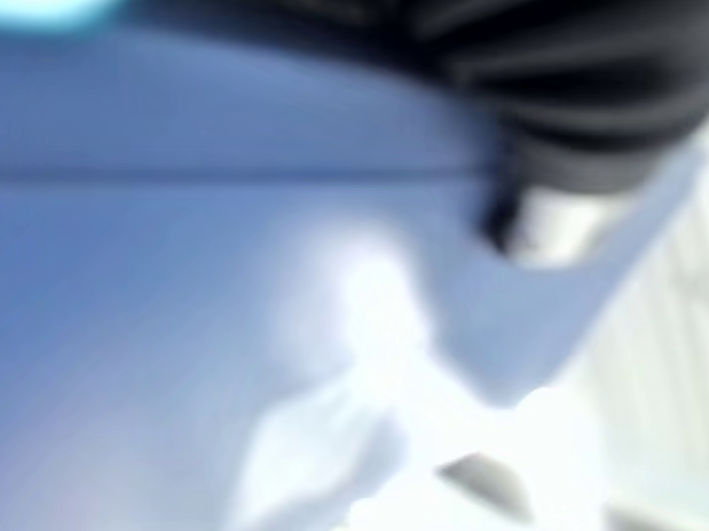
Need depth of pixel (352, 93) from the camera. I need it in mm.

Around 58 millimeters.

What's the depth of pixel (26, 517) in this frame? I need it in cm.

Close to 7.1 centimeters.

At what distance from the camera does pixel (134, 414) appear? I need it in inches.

Estimated at 2.7 inches.

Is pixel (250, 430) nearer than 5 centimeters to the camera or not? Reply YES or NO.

NO

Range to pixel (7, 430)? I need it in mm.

It's about 58 millimeters away.

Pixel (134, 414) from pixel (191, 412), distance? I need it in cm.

Straight line: 1.1 centimeters.

